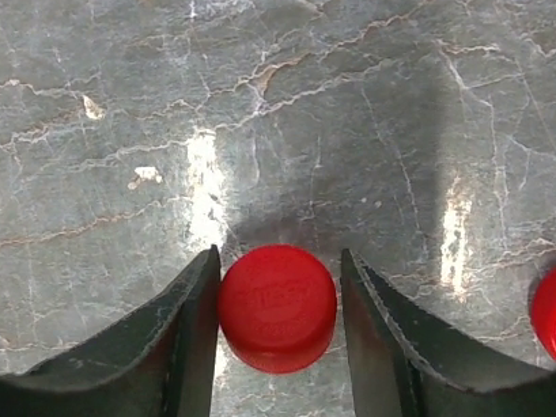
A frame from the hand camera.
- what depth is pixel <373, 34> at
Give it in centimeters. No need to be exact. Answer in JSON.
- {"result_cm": 14}
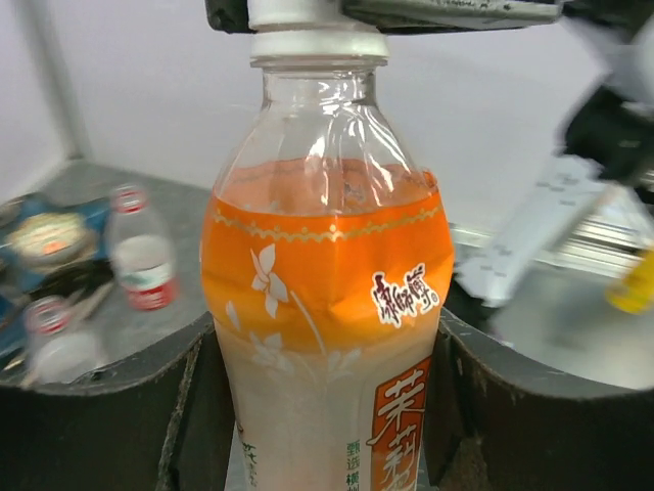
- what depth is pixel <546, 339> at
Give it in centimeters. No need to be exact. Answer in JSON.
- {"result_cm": 66}
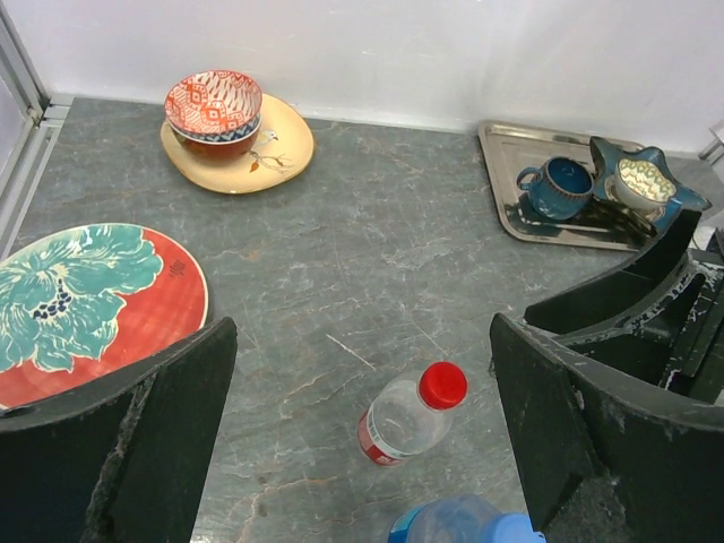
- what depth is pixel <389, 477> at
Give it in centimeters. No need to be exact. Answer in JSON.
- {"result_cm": 43}
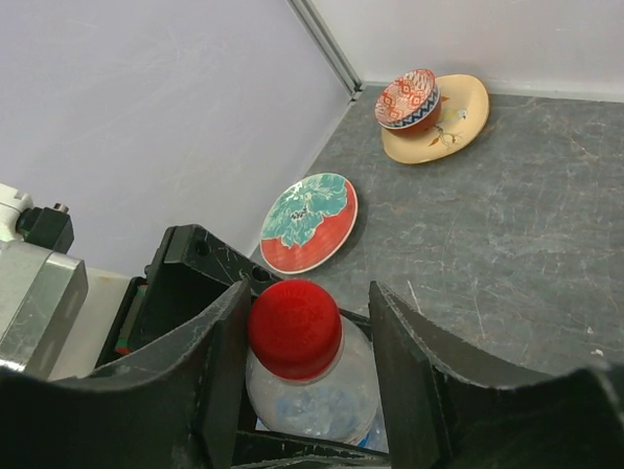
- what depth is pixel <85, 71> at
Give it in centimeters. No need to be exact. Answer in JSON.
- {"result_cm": 63}
